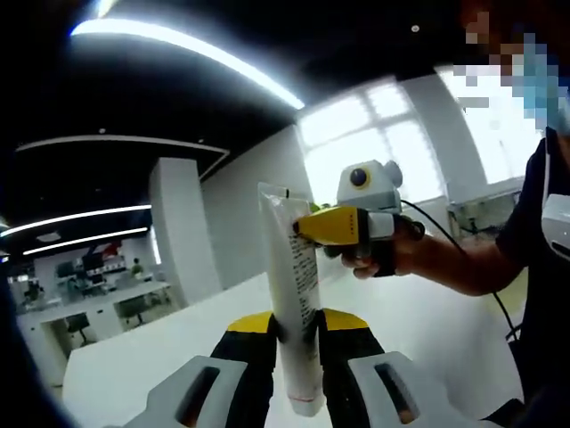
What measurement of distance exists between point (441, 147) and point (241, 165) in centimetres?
322.0

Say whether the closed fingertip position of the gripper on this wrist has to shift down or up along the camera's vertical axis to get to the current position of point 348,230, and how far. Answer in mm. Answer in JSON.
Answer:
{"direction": "up", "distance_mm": 47}

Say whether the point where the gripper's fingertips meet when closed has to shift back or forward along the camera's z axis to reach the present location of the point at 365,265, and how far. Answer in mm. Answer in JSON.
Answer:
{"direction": "forward", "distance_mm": 80}

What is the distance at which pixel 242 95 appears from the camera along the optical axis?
2.025 m

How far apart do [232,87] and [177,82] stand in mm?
712

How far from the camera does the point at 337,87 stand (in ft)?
7.315

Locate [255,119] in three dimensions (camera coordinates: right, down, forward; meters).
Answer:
(-0.634, -1.693, 2.656)

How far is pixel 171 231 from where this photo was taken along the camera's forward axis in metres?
2.280

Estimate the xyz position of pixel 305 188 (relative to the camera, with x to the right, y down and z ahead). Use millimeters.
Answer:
(164, -525, 2675)

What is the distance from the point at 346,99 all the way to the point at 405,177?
4.583ft

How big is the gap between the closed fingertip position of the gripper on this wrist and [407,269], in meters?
0.180

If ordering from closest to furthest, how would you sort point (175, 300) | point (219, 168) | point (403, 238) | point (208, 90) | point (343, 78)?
point (403, 238)
point (208, 90)
point (343, 78)
point (175, 300)
point (219, 168)

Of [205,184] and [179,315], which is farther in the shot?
[205,184]

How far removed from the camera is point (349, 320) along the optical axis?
0.089m

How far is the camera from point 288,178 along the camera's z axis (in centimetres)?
281.2

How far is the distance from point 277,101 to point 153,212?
262.5 cm

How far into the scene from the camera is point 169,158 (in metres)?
2.368

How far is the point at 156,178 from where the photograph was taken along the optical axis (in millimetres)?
2321

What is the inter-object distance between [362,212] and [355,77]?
3.023 metres

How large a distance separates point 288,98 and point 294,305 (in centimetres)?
246.1

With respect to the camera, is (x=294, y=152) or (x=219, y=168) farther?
(x=219, y=168)

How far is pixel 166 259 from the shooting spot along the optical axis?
2.348 meters

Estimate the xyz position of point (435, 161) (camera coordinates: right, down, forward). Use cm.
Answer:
(170.8, -77.0, 173.1)

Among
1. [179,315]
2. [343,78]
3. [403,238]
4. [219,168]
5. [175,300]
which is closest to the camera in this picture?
[403,238]

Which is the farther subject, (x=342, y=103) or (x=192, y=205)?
(x=192, y=205)

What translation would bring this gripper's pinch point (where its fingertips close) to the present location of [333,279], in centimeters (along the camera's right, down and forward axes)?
(17.6, 19.1, 68.2)

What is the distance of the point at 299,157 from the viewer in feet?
8.777
